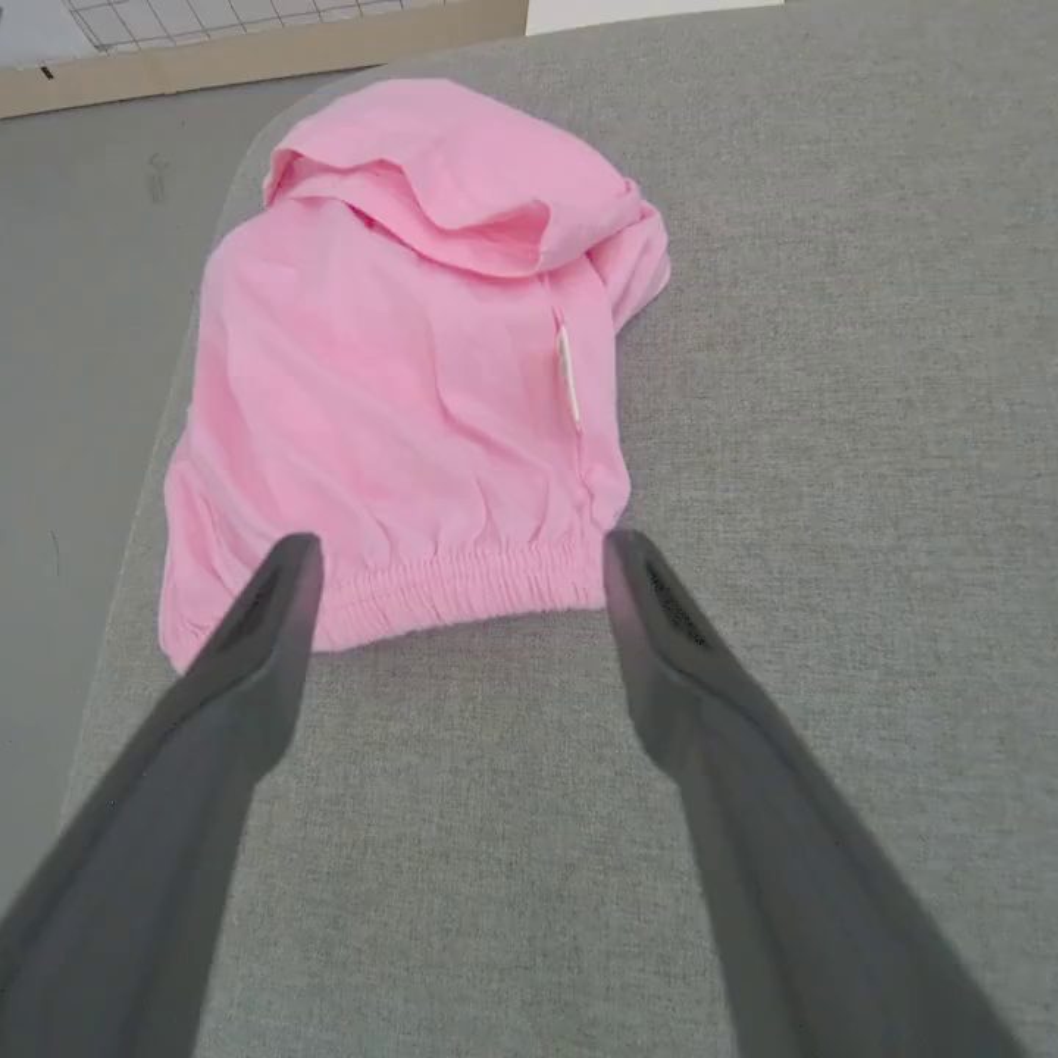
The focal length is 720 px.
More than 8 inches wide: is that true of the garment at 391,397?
No.

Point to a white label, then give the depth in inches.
567,373, 7.7 inches

